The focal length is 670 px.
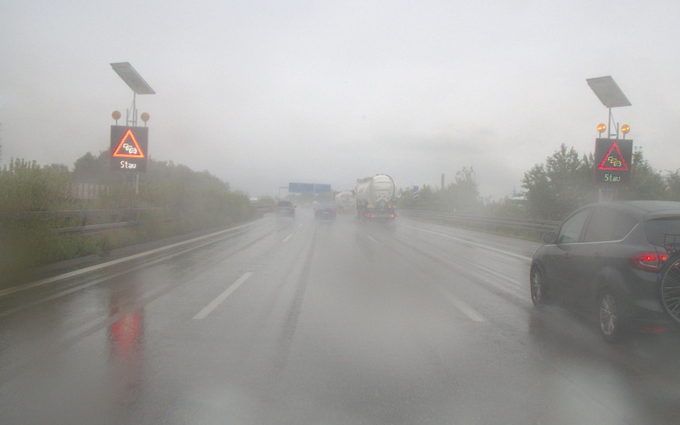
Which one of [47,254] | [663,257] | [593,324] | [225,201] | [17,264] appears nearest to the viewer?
[663,257]

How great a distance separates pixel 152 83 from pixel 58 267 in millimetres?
12512

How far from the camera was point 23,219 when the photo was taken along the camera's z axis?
1425cm

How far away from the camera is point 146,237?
23412mm

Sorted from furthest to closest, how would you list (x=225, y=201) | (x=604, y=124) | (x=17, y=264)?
1. (x=225, y=201)
2. (x=604, y=124)
3. (x=17, y=264)

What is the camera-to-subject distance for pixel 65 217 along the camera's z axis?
17.2m

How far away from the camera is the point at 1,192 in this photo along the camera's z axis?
13.8 m

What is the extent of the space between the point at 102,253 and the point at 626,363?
15605mm

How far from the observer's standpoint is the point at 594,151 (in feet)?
86.2

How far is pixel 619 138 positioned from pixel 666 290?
21.4 m

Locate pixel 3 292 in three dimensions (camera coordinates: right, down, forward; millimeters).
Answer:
(-5557, 1260, 11194)

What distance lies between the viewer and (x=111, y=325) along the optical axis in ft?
87.0

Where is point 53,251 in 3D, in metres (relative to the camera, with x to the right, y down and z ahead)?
(-6.56, 0.85, 15.49)

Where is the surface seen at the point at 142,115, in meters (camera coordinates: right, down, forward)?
(-7.82, -3.66, 26.61)

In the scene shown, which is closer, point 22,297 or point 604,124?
point 22,297

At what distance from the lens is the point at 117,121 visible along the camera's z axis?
26484 millimetres

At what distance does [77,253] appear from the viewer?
55.9 feet

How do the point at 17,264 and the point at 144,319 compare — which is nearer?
the point at 17,264

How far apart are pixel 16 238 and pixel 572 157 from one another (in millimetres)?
39219

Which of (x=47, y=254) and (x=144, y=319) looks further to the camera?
(x=144, y=319)

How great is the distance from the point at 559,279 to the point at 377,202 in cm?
4343

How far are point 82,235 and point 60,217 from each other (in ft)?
2.37

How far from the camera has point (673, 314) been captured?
6070 millimetres
